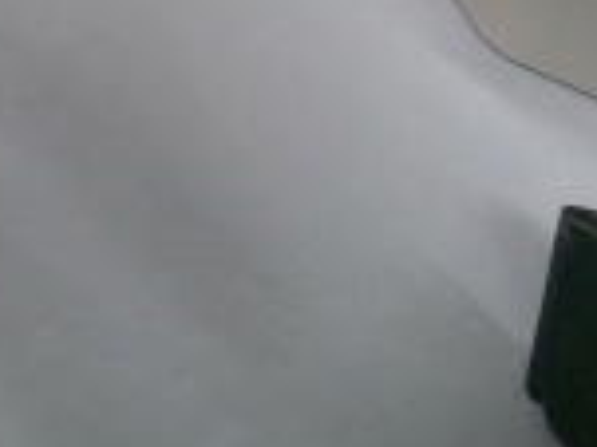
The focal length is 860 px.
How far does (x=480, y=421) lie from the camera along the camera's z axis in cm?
10.7

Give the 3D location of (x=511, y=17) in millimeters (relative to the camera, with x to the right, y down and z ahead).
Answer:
(28, -28, 125)

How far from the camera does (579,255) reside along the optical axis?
8.9 cm

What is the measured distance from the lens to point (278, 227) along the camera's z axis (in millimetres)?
112

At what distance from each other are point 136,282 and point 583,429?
0.049 m

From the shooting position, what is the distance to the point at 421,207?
11.7cm

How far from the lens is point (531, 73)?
0.427 feet

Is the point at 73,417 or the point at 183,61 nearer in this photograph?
the point at 73,417

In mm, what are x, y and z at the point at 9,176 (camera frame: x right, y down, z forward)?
(-37, -6, 107)

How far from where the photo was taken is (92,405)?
0.098m

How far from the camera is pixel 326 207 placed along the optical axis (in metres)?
0.115

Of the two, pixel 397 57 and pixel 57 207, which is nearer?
pixel 57 207

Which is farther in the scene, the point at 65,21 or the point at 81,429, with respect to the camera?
the point at 65,21

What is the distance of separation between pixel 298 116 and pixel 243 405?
0.040 metres

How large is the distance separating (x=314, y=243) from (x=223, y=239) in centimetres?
1.1

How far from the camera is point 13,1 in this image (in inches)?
4.64

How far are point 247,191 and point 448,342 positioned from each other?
3.0 centimetres

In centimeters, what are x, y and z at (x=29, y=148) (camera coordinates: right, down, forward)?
(-3.5, -1.0, 10.9)

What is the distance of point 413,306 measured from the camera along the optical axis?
4.39 inches

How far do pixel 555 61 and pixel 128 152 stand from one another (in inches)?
2.31
